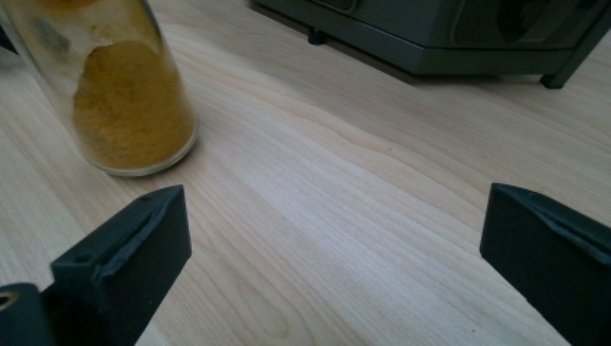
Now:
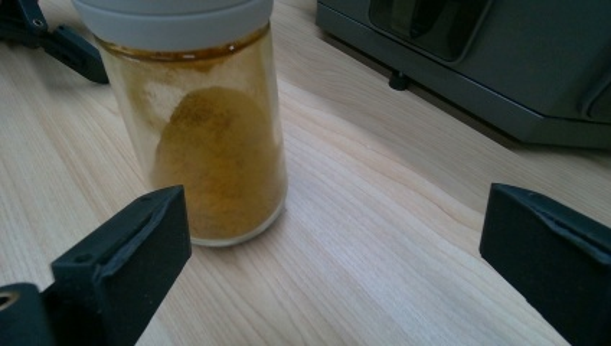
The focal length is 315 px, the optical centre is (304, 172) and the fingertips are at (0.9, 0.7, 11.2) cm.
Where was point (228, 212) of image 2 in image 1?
[140, 144]
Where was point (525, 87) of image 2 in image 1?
[405, 23]
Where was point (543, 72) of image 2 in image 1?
[415, 7]
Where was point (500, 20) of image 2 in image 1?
out of view
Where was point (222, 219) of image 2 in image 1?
[135, 150]
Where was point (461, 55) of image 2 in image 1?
[353, 2]
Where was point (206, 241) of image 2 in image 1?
[125, 171]
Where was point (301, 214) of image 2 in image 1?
[215, 148]
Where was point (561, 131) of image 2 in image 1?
[443, 61]
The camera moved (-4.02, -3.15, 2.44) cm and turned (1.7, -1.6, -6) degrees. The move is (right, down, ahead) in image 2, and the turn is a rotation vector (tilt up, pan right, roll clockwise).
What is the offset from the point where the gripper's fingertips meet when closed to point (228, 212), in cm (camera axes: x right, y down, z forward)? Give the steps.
Match in image 1: (140, 144)
Lens distortion: small
Without the rotation = (140, 144) rotated by (-1.7, 1.6, 6) degrees = (155, 137)
Parallax in y = 137 - 212 = -75 px
Pixels from centre = 137 - 172 = -35 px
Depth = (focal length × move down - pixels from centre × move ahead) / parallax = (315 × (-3.15) - (-35) × 2.44) / (-75) = (-992.25 - (-85.4)) / (-75) = -906.85 / (-75) = 12.1 cm
Right of the camera = (x - centre x) × depth / focal length = (228 - 304) × 12.1 / 315 = -2.9 cm
Down from the camera = (y - centre y) × depth / focal length = (212 - 172) × 12.1 / 315 = 1.5 cm
From the fingertips = (right, down, depth) - fingertips = (-2.9, 1.5, 12.1) - (0.9, 0.7, 11.2) = (-3.8, 0.8, 0.9) cm
Is that point where the fingertips would close? maybe
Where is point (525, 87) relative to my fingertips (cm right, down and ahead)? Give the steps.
Match in image 1: (405, 23)
Lens distortion: small
Without the rotation = (405, 23) rotated by (-1.7, 1.6, 6) degrees = (428, 45)
Parallax in x = 428 - 525 = -97 px
Pixels from centre = 428 - 304 = 124 px
Depth = (focal length × move right - pixels from centre × move ahead) / parallax = (315 × (-4.02) - 124 × 2.44) / (-97) = (-1266.3 - 302.56) / (-97) = -1568.86 / (-97) = 16.2 cm
Right of the camera ≈ 11.5 cm
Down from the camera ≈ -4.5 cm
From the fingertips = (right, down, depth) - fingertips = (11.5, -4.5, 16.2) - (0.9, 0.7, 11.2) = (10.6, -5.2, 5.0) cm
Is that point where the fingertips would close? no
